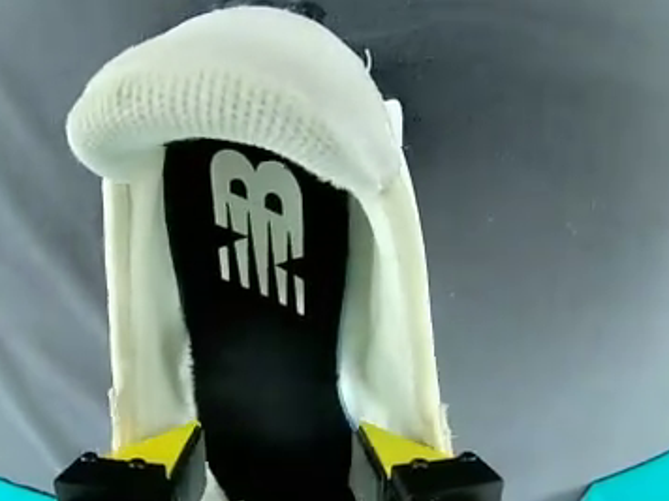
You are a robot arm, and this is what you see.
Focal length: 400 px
Estimate depth: the point at (x=562, y=500). Answer in cm. Number only.
23.4
Estimate depth: the point at (x=46, y=460). Answer in cm. Number only.
20.9
Estimate depth: the point at (x=89, y=323). Answer in cm. Number only.
17.6
Estimate depth: the point at (x=453, y=349). Answer in cm. Number only.
18.6
Estimate depth: the point at (x=53, y=87). Answer in cm. Number only.
14.1
Estimate depth: the point at (x=444, y=100). Answer in cm. Number only.
15.3
